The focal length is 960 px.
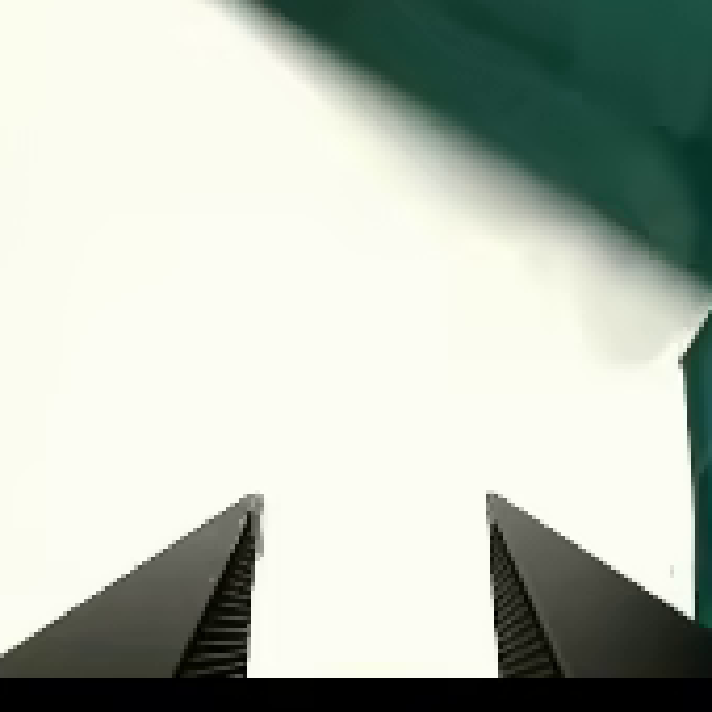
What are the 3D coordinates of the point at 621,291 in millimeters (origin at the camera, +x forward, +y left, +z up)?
(298, -81, 20)

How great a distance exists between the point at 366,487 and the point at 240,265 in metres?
0.092

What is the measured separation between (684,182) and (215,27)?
0.153 metres

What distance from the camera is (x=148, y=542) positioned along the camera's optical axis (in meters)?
0.390

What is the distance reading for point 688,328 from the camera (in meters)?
0.295

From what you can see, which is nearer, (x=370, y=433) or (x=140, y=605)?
(x=140, y=605)

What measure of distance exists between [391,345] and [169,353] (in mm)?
88

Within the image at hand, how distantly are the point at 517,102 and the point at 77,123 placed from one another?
0.508 ft

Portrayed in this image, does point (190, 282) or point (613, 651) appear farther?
point (190, 282)

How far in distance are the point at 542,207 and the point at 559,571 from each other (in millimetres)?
184

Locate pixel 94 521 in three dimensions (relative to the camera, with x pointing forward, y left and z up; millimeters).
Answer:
(396, 109, -69)

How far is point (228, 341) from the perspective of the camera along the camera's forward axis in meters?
0.348

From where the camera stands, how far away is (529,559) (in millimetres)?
137

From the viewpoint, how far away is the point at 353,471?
1.142 feet

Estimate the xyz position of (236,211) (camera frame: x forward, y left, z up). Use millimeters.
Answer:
(329, 41, 50)

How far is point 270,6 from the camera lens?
0.302 metres

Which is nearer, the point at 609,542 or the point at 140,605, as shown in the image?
the point at 140,605

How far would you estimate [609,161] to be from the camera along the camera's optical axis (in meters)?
0.286

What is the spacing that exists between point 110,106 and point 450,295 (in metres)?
0.135

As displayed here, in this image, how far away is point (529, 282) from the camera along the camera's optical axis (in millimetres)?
305

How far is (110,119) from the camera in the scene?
0.334m
